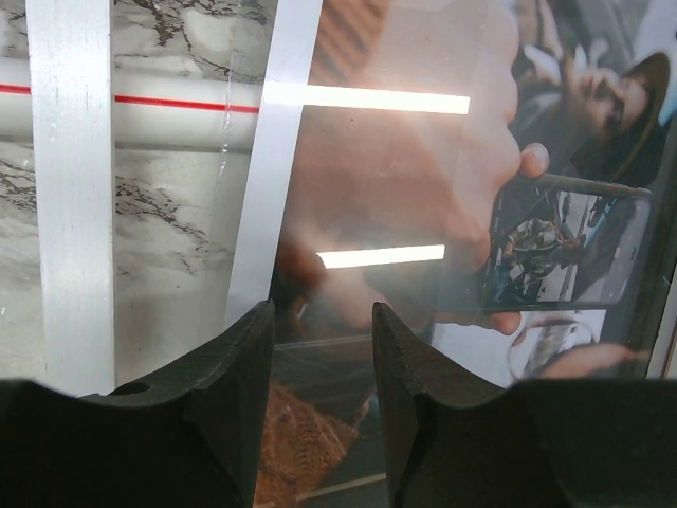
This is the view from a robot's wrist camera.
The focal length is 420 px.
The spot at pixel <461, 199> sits 19.0 cm from the camera.
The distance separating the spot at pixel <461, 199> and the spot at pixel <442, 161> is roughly 2.0 cm.
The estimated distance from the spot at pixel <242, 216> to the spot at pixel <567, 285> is 17.6 cm.
